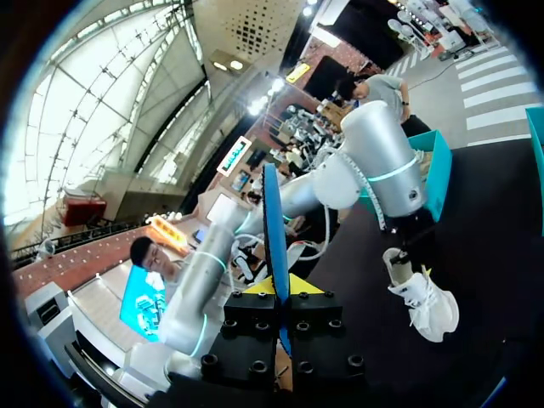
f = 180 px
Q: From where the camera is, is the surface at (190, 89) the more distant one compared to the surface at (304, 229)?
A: yes
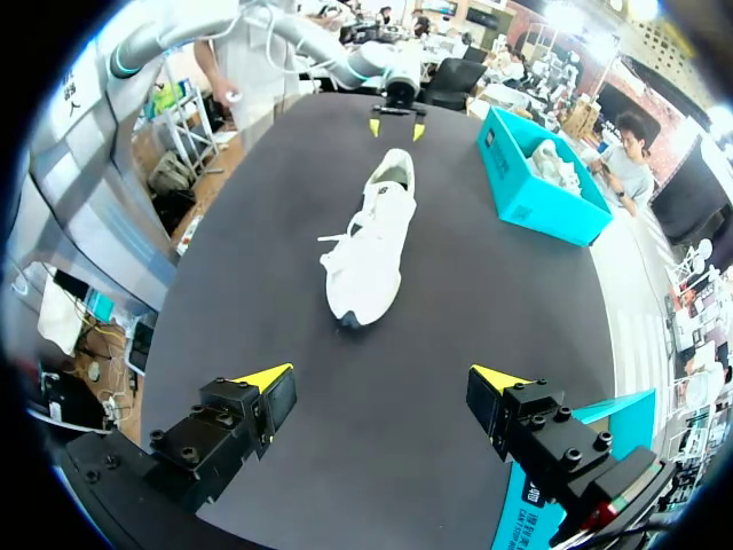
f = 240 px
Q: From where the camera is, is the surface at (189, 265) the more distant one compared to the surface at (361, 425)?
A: yes
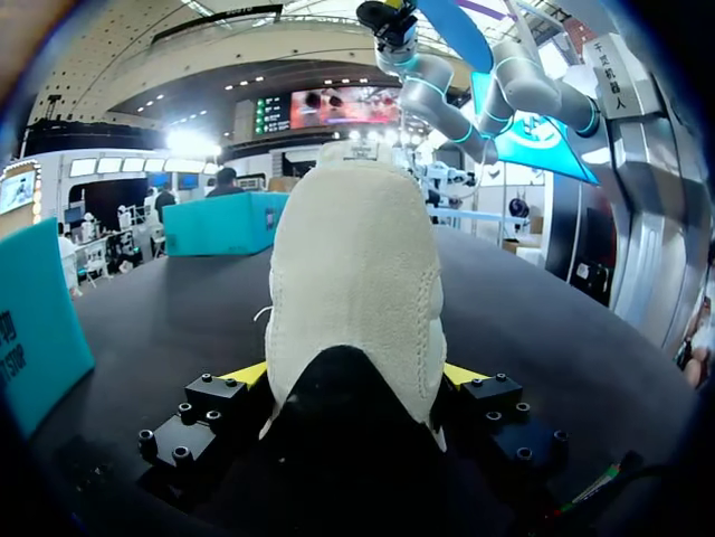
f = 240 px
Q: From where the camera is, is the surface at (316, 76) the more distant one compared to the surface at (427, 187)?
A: yes
